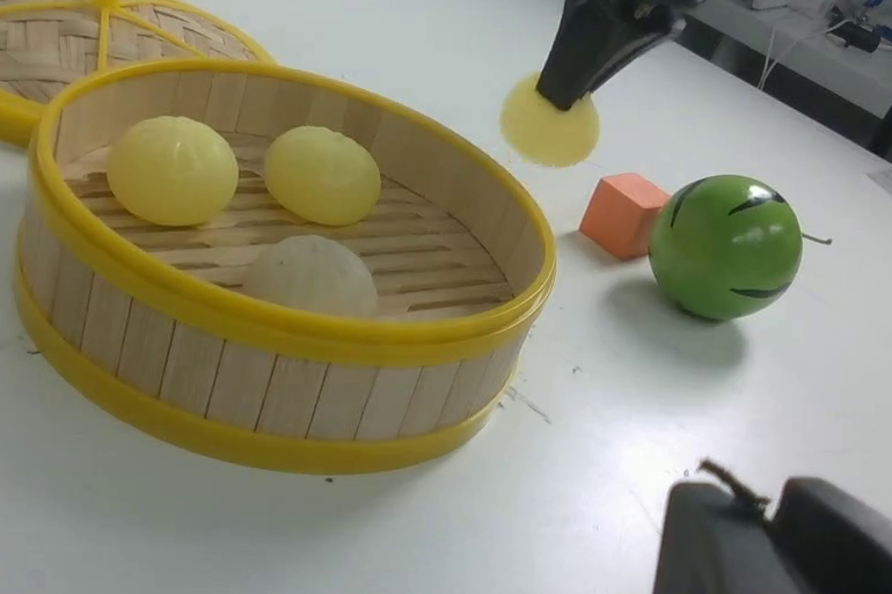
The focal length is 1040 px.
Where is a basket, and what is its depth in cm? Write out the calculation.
Pixel: (282, 388)
Opposite edges: (29, 199), (523, 339)
Size in pixels = sqrt((523 - 29)**2 + (339 - 199)**2) = 513 px
Real size ~ 19.4 cm
Depth = focal length * real size / size in pixels = 1040 * 19.4 / 513 = 39.3 cm
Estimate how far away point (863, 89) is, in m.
1.20
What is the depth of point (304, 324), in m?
0.35
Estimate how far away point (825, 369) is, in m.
0.56
